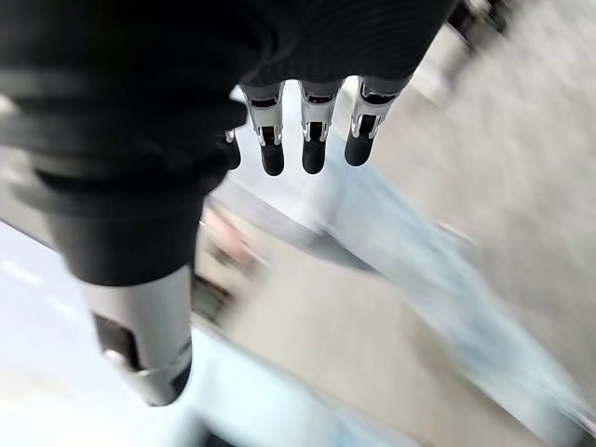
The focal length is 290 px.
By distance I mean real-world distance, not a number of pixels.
> The spot at (x=375, y=20) is how far from the spot at (x=356, y=126)?
about 9.0 centimetres
> Can you see whether the spot at (x=375, y=20) or the spot at (x=315, y=132) is farther from the camera?
the spot at (x=315, y=132)
> Which is the closer of the two, the spot at (x=113, y=155) or the spot at (x=380, y=24)?
the spot at (x=113, y=155)
> Check if the spot at (x=167, y=371) is closer to camera than the spot at (x=356, y=126). Return a boolean.
true
> The spot at (x=167, y=371) and the spot at (x=170, y=395): distance?
about 1.3 centimetres
> For this image, determine the depth of the spot at (x=170, y=395).
about 9.2 centimetres
> If I drew a straight line from the spot at (x=113, y=155) to the spot at (x=380, y=24), how long would it be?
about 6.6 centimetres
